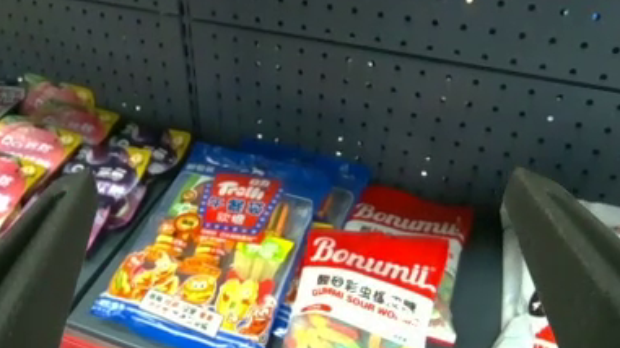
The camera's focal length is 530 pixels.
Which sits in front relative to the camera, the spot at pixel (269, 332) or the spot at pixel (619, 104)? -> The spot at pixel (269, 332)
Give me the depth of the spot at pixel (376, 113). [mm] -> 592 millimeters
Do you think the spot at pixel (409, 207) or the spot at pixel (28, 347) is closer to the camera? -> The spot at pixel (28, 347)
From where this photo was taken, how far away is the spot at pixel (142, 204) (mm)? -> 600 millimeters
